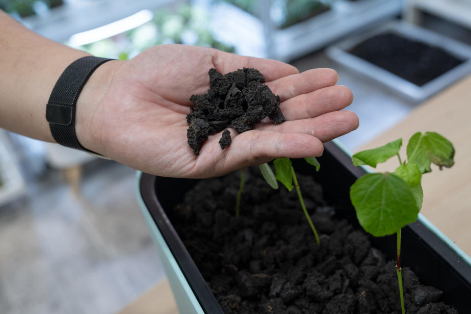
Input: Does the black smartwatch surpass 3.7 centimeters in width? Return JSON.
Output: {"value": false}
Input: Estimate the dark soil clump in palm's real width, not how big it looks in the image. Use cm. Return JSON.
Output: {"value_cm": 5.4}
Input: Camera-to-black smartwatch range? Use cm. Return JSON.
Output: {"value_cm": 37.4}
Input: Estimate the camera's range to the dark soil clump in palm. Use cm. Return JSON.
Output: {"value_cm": 35.0}
